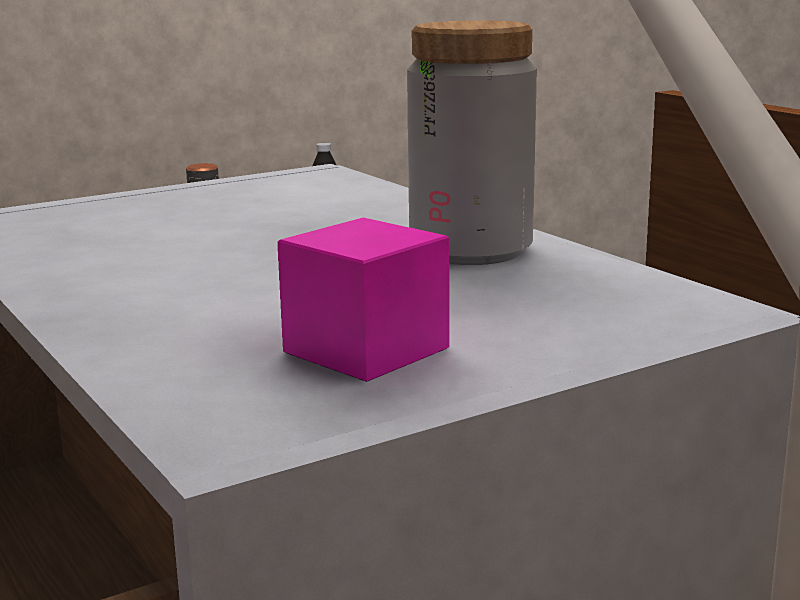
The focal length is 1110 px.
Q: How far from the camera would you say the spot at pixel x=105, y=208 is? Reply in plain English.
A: Maybe 64.9 centimeters.
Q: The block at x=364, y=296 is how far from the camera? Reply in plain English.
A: It's roughly 38.0 centimeters from the lens.
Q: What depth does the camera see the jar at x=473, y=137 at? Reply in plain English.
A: 50.1 centimeters.
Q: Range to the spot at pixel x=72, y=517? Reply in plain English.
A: Maybe 61.1 centimeters.
